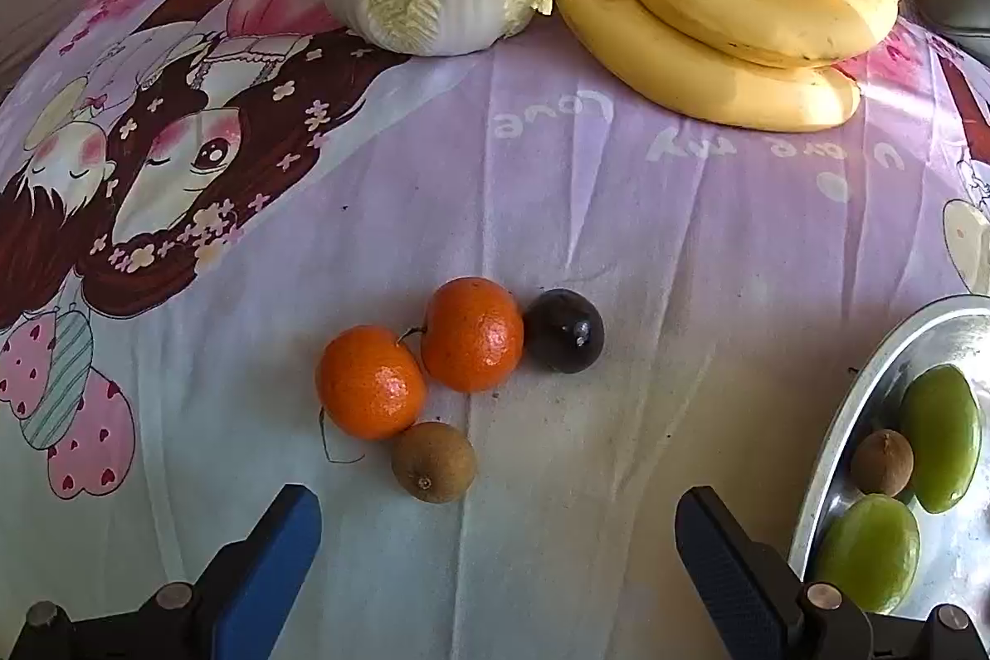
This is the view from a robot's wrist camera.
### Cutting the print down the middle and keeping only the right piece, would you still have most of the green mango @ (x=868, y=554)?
Yes.

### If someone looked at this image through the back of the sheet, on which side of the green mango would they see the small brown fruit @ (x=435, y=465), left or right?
Right.

